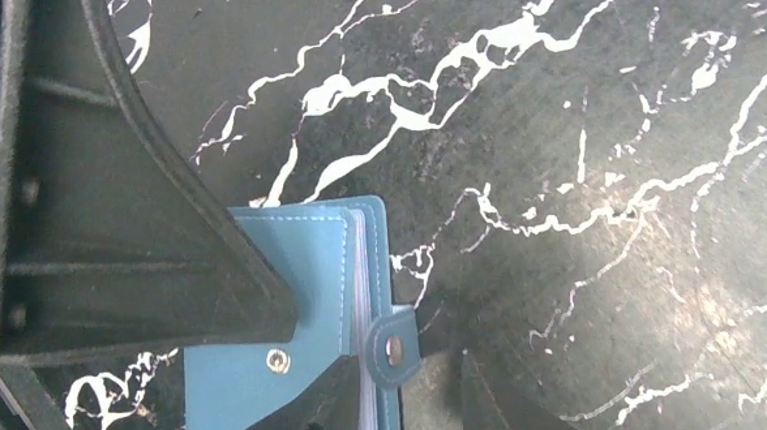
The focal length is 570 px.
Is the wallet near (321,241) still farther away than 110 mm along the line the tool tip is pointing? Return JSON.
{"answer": false}
